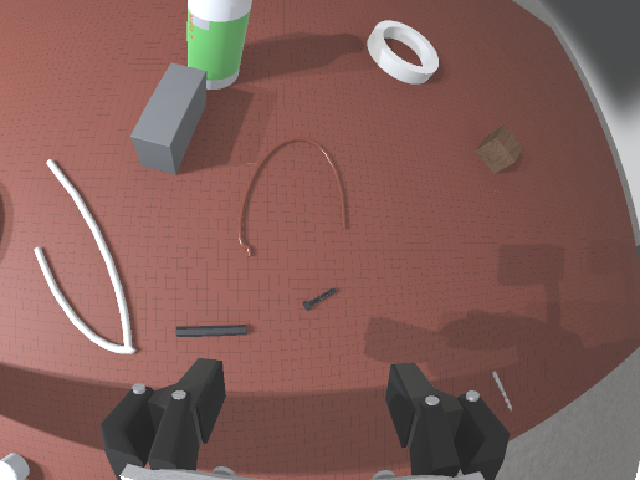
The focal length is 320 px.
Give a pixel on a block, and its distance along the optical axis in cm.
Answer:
[170, 118], 22.1 cm

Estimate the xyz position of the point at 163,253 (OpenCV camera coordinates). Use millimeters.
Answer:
(-129, 12, 247)

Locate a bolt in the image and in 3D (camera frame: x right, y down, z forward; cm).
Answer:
(318, 299), at (-0.1, 5.0, 27.5)

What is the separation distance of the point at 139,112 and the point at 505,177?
46.3 centimetres

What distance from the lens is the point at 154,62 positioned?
28.1cm

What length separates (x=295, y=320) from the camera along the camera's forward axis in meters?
0.270

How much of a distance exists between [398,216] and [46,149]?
0.364 meters

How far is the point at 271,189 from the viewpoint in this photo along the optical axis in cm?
29.0

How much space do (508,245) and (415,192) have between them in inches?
6.22

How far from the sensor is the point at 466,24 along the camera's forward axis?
0.498 m

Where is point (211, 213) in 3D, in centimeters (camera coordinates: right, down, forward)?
(-9.3, -2.3, 26.8)

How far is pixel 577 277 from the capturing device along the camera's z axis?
42.5 centimetres

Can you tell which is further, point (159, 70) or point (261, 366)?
point (159, 70)

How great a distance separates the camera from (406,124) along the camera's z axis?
363 mm

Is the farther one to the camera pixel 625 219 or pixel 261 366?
pixel 625 219

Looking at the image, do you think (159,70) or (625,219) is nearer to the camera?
(159,70)

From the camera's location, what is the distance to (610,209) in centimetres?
53.9

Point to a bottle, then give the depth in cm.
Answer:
(219, 11), 20.0 cm

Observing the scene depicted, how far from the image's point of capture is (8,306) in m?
0.187

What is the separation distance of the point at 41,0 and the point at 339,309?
573 mm
